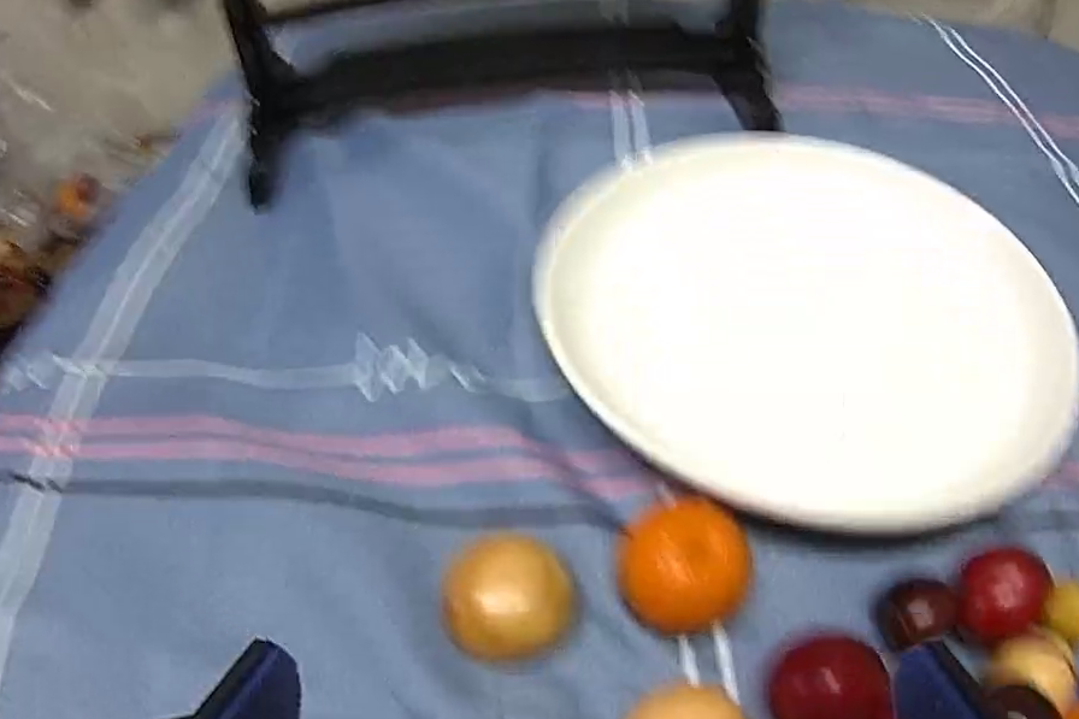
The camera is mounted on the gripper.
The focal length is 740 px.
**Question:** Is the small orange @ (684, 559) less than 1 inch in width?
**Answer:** No

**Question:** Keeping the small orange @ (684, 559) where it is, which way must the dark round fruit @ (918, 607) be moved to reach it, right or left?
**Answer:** left

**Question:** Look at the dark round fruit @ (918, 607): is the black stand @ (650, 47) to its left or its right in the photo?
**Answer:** left

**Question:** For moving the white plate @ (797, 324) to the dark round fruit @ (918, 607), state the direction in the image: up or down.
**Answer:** down

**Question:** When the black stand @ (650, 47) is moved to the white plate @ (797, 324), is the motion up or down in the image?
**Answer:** down

